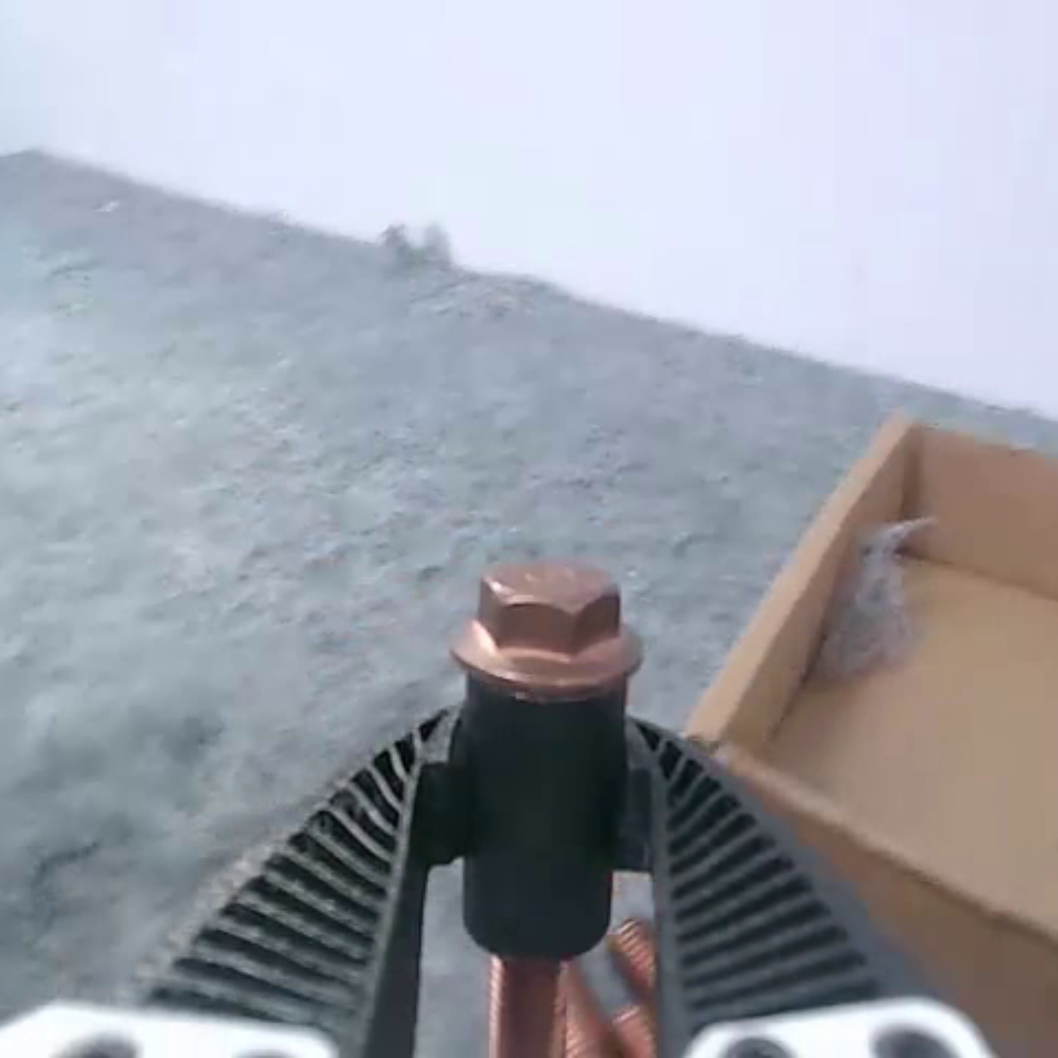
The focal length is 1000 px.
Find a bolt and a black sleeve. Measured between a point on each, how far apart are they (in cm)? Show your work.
Bolt: at (549, 622), depth ≈ 11.0 cm
Black sleeve: at (536, 825), depth ≈ 11.6 cm
Difference in the image plane ≈ 2.4 cm
Depth difference = 11.6 - 11.0 = 0.6 cm
Total distance = sqrt(difference in the image plane^2 + depth difference^2) = sqrt(2.4^2 + 0.6^2) = 2.5 cm
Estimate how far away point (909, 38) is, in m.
0.40
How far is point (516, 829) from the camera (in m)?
0.12
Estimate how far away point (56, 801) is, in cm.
23.6
